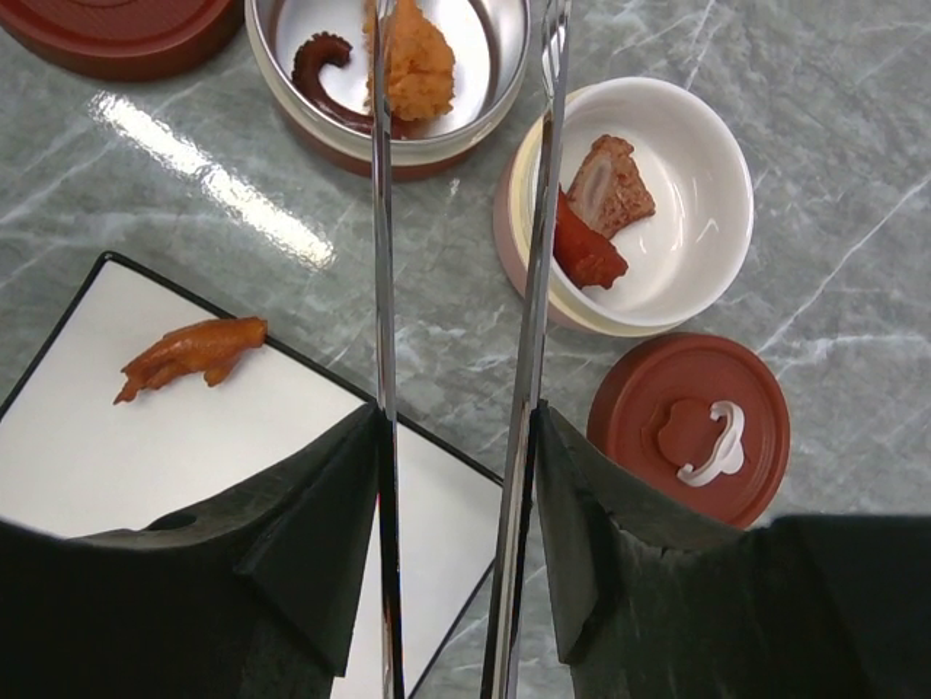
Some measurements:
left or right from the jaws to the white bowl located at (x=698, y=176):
Right
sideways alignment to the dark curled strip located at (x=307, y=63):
0.069 m left
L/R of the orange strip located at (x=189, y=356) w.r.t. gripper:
Left
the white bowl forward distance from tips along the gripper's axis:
0.164 m
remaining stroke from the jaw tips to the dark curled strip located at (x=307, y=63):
0.170 m
